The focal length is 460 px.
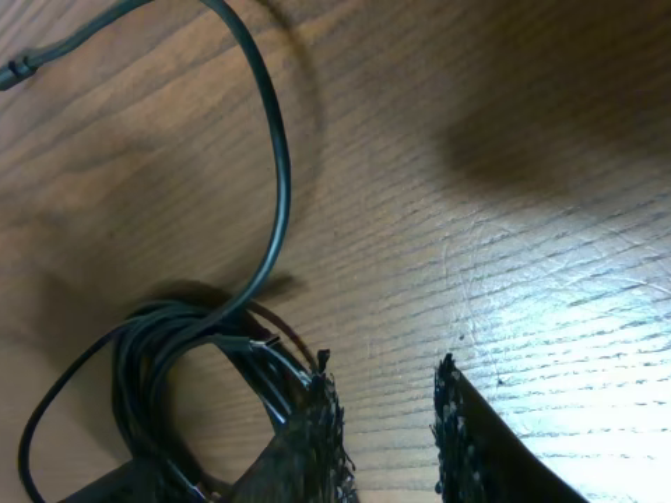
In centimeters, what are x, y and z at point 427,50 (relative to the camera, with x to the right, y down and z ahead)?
(2.7, -5.9, 13.0)

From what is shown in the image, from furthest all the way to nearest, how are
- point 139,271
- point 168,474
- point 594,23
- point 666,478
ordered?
point 168,474
point 139,271
point 666,478
point 594,23

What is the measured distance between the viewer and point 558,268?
0.13 metres

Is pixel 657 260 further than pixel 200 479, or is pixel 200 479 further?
pixel 200 479

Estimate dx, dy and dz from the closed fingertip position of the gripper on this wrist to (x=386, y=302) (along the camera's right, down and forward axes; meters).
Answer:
(0.010, -0.016, 0.067)

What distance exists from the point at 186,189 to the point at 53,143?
84mm

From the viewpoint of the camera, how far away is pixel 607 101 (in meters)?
0.11

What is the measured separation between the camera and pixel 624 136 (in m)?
0.11

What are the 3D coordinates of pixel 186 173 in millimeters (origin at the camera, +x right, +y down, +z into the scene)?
(-60, -32, 191)

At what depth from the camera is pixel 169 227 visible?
205 mm

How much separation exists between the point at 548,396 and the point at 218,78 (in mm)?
159

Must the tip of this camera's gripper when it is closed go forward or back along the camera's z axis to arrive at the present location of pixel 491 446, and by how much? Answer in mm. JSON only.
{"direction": "back", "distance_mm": 33}

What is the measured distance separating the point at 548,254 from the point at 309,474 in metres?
0.09

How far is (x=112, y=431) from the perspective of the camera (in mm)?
280

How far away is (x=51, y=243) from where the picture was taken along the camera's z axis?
9.97 inches

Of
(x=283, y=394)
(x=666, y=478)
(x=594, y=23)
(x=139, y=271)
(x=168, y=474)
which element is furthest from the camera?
(x=168, y=474)

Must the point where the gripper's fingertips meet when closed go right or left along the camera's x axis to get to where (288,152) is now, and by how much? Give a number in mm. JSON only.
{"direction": "left", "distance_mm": 24}

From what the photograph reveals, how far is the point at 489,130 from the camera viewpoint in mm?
127

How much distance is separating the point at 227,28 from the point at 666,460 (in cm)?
20.1

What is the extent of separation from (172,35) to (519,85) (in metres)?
0.13

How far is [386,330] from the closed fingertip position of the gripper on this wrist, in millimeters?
71

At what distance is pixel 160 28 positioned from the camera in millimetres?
176

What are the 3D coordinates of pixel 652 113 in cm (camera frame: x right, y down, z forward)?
(8.0, -3.5, 10.7)

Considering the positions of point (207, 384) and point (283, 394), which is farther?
point (207, 384)

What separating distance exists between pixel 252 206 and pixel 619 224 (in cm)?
12.6

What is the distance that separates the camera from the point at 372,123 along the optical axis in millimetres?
145
